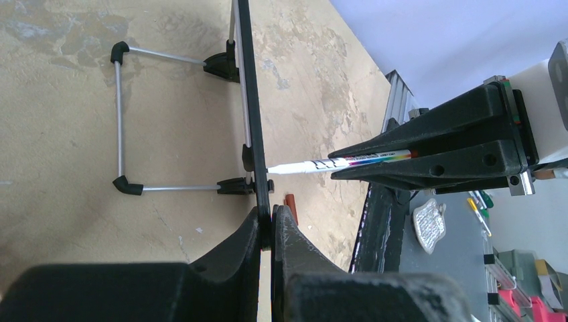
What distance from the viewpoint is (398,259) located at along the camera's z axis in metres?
0.516

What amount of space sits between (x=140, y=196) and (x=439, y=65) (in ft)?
2.524

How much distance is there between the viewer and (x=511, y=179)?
18.6cm

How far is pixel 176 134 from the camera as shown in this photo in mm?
313

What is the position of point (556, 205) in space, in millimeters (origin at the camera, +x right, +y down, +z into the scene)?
(1134, 176, 1204)

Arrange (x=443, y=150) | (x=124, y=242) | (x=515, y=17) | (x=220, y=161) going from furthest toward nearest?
(x=515, y=17), (x=220, y=161), (x=124, y=242), (x=443, y=150)

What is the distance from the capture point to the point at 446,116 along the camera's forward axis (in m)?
0.199

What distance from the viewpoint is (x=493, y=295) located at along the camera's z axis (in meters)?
0.777

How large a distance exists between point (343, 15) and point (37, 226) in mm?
753

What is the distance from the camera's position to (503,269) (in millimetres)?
838

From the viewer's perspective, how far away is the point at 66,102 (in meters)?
0.251

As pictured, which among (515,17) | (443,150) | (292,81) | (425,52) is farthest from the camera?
(425,52)

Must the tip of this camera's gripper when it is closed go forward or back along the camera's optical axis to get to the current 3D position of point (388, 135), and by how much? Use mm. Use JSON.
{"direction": "forward", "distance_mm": 74}

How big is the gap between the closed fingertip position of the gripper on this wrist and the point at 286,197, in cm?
24.1

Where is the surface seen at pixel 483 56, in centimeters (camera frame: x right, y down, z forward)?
(47.4, -26.0, 69.1)

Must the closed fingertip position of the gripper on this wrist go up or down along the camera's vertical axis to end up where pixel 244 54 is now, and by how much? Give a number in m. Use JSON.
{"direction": "up", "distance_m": 0.080}

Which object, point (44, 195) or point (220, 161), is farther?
point (220, 161)

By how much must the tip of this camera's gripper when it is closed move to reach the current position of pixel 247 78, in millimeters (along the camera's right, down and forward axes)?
(-13, -68, -5)

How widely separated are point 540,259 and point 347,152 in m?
1.510

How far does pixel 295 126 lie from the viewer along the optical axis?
0.451 meters

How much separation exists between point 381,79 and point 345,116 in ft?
0.835

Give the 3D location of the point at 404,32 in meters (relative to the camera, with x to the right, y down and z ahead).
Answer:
(0.293, -0.329, 0.716)

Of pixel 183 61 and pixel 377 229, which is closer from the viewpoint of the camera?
pixel 183 61

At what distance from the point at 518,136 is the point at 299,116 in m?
0.321

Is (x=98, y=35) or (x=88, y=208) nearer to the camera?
(x=88, y=208)

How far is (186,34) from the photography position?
364 millimetres

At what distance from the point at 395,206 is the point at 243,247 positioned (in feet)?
1.727
